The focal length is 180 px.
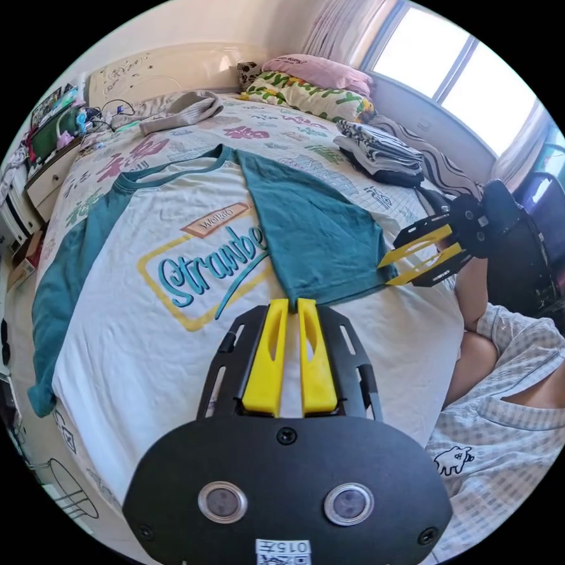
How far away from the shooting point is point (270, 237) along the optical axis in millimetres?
205

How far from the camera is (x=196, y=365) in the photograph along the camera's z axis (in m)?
0.13

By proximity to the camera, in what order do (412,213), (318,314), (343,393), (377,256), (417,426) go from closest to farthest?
(343,393) < (318,314) < (417,426) < (377,256) < (412,213)

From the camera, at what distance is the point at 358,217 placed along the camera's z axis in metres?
0.25

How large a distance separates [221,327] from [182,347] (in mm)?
40

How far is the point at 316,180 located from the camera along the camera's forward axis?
0.27 metres

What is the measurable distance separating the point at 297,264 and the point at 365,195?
0.876 feet

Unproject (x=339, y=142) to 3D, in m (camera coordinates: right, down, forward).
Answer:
(0.158, -0.414, 0.416)

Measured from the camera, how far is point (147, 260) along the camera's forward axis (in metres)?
0.16

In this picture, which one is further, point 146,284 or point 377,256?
point 377,256

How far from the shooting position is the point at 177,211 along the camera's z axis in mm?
199

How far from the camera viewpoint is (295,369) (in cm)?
14.5

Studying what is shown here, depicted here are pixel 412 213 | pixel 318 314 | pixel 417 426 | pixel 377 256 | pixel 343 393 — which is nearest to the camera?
pixel 343 393

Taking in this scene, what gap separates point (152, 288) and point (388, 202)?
0.46 metres

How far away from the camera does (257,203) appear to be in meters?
0.23

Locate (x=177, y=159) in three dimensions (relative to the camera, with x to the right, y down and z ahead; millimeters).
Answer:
(-208, -245, 271)

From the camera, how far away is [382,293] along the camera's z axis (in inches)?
8.23

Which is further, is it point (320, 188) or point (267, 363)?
point (320, 188)

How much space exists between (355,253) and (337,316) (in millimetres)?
150

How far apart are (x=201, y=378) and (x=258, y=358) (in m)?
0.09

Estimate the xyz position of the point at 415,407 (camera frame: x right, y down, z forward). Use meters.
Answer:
(0.156, 0.144, 0.139)

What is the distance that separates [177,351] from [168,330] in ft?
0.07
